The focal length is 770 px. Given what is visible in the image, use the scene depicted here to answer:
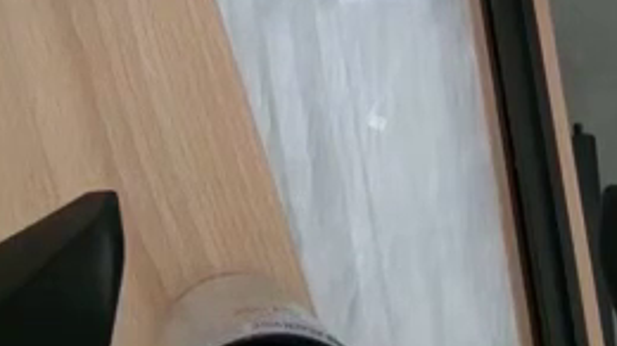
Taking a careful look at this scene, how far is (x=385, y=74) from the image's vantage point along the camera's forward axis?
38.5 centimetres

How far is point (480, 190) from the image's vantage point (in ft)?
1.279

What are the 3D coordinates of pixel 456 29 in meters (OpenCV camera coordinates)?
(0.075, -0.074, 0.392)

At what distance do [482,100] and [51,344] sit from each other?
335mm

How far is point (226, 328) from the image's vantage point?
0.190m

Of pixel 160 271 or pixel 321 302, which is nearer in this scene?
pixel 160 271

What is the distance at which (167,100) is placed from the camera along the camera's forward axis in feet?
1.067

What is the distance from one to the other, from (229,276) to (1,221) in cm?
9.6

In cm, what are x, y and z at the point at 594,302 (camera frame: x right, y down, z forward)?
(13.8, 6.2, 38.3)

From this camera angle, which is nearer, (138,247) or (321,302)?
(138,247)

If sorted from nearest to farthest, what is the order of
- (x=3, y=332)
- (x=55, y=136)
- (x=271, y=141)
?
1. (x=3, y=332)
2. (x=55, y=136)
3. (x=271, y=141)

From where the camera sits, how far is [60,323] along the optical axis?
0.278 feet

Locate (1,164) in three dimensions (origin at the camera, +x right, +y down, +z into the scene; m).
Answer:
(-0.127, -0.004, 0.314)

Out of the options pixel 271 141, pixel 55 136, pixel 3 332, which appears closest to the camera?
pixel 3 332

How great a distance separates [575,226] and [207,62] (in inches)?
7.67

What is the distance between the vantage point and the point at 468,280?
387 mm

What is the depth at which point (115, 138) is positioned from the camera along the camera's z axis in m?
0.321

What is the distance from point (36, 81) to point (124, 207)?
0.064 m

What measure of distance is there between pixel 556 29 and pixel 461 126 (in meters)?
0.996

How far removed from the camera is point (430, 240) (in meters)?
0.385

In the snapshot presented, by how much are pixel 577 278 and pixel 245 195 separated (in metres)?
0.169

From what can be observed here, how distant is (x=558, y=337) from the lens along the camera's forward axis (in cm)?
38.2
